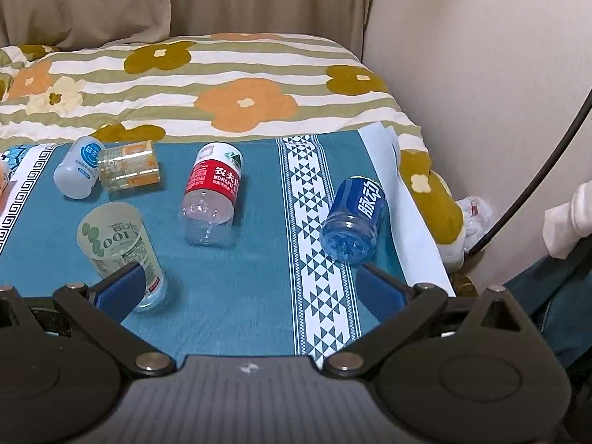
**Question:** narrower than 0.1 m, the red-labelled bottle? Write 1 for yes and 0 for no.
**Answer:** 1

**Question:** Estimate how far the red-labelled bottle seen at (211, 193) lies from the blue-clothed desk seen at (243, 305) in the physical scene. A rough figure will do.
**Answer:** about 0.12 m

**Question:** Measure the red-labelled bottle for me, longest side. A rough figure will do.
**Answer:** about 0.13 m

